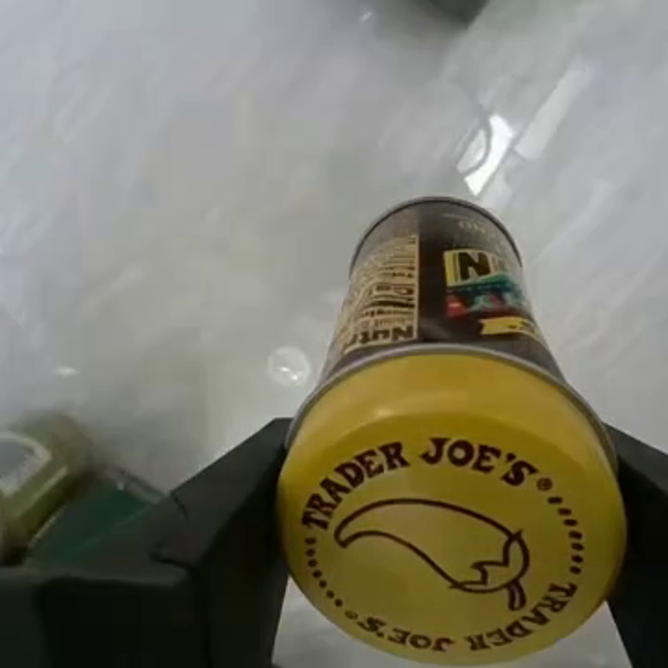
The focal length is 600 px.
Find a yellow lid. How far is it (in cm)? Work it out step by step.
Pixel: (455, 518)
Endpoints: (279, 508), (622, 508)
Size in the image = 622 - 279 = 343 px
Actual size: about 4.3 cm
Distance = focal length * actual size / size in the image = 600 * 4.3 / 343 = 7.5 cm
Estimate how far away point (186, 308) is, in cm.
25.5
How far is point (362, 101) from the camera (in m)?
0.236
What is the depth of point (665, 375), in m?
0.268
